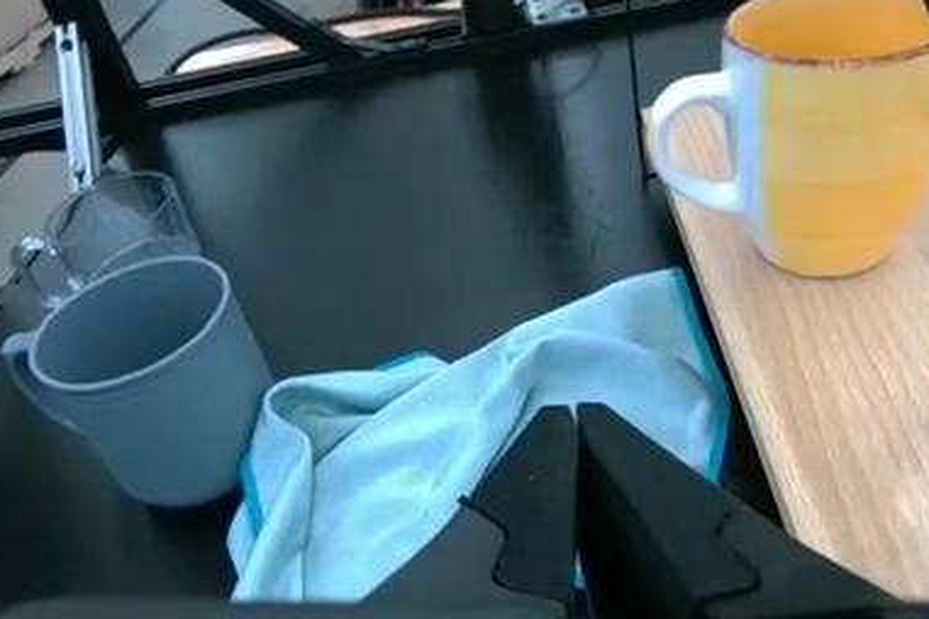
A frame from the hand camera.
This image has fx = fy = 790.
Give an estimate of the overall length of the grey-blue mug at (x=179, y=420).
0.11 m
i need the depth for the light blue cloth at (x=379, y=442)
0.35 m
Edge to edge, how wide is the grey-blue mug at (x=179, y=420)?
0.08 m
